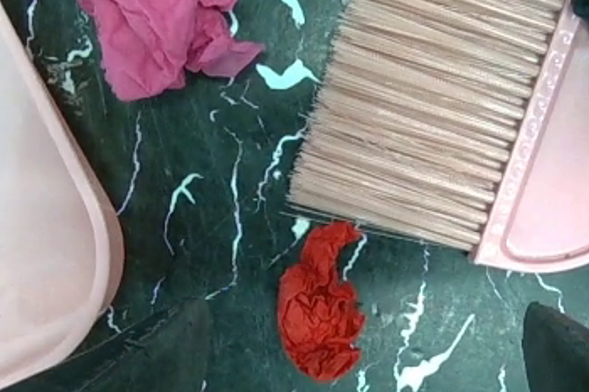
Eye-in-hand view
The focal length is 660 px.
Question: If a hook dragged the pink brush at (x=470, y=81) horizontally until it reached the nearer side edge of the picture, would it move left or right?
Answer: right

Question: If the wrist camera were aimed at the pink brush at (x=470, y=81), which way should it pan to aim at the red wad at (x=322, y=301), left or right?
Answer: left

